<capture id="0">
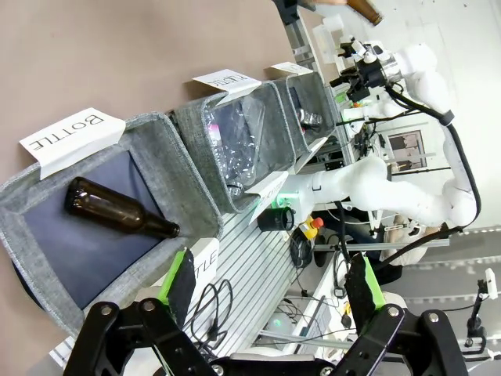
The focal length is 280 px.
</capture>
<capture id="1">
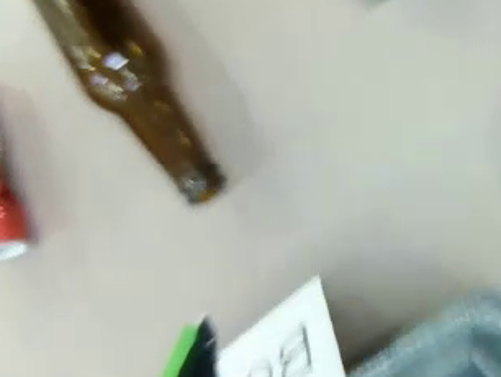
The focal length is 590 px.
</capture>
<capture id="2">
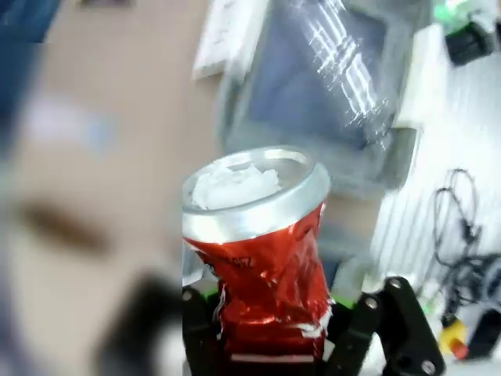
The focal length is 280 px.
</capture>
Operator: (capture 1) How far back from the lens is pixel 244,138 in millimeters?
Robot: approx. 342 mm
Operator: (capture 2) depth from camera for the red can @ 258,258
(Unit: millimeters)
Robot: approx. 86 mm
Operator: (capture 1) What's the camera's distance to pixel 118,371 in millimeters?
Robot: approx. 366 mm
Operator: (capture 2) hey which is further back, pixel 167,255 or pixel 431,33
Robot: pixel 167,255
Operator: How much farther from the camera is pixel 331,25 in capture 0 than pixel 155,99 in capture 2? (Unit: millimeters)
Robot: 1432 mm
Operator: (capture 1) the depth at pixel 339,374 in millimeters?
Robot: approx. 243 mm
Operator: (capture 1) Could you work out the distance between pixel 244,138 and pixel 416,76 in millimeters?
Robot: approx. 104 mm
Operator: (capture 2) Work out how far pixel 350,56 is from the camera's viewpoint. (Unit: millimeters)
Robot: approx. 341 mm
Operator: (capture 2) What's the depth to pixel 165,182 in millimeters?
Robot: approx. 373 mm
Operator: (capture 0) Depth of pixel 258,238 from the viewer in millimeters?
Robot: approx. 945 mm
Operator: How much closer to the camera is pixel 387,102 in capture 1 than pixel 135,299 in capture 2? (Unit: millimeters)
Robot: 79 mm
